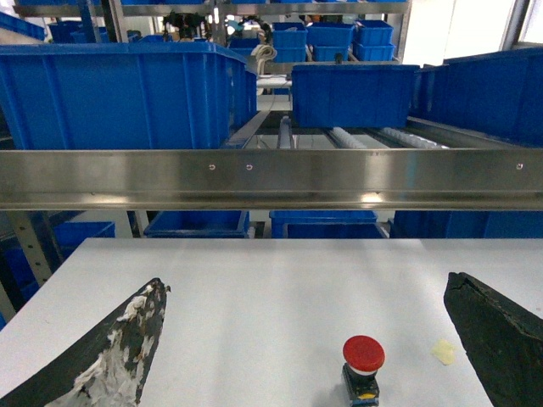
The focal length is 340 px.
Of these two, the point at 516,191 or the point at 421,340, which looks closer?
the point at 421,340

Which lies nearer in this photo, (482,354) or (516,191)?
(482,354)

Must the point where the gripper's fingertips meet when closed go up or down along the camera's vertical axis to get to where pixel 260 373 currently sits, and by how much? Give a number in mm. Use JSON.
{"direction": "down", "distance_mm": 156}

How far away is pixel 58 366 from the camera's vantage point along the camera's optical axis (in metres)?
0.067

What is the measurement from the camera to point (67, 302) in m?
0.480

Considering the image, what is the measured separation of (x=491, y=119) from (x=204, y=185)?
0.603 metres

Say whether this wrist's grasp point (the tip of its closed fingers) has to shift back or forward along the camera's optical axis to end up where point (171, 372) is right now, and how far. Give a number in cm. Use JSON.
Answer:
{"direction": "forward", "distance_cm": 28.1}

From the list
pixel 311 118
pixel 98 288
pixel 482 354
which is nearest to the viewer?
pixel 482 354

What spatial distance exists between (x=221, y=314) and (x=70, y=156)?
0.322 m

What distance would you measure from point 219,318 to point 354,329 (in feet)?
0.570

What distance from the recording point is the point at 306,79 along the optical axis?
3.029ft

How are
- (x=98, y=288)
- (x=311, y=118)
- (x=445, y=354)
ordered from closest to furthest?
(x=445, y=354)
(x=98, y=288)
(x=311, y=118)

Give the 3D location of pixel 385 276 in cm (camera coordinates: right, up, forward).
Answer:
(15.8, -9.8, 52.3)

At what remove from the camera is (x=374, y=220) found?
117.3cm

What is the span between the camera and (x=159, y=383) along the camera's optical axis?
36.9 cm

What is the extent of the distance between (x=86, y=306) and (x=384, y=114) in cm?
83.7

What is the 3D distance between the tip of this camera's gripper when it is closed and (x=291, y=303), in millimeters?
388

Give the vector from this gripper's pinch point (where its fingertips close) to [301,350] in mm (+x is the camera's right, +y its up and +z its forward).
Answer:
(16, -141, 307)

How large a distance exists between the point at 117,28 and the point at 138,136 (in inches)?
28.09

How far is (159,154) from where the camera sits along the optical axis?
0.502m

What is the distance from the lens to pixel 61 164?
51.3cm

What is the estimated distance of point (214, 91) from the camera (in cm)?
52.4

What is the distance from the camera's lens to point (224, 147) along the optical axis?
547 millimetres

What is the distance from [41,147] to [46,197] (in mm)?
78

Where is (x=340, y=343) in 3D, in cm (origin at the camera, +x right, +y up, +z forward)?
(7.2, -15.8, 41.4)

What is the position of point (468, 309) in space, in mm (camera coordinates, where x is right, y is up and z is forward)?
(51, -26, 93)

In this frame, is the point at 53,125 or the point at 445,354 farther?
the point at 53,125
